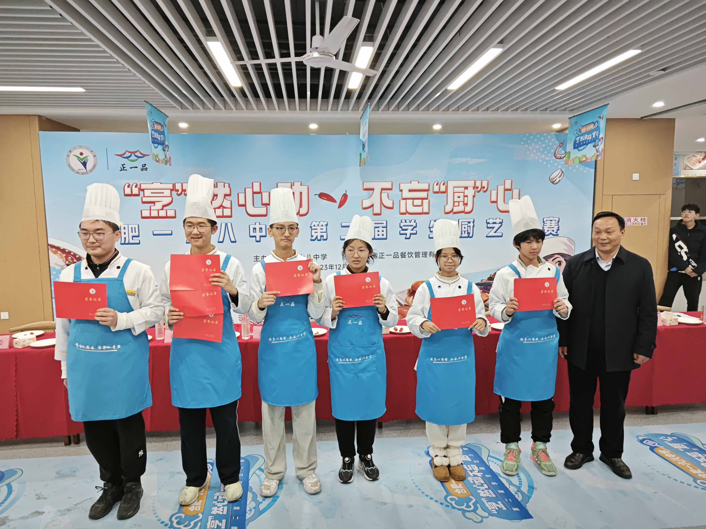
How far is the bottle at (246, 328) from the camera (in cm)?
380.7
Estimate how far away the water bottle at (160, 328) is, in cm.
377.5
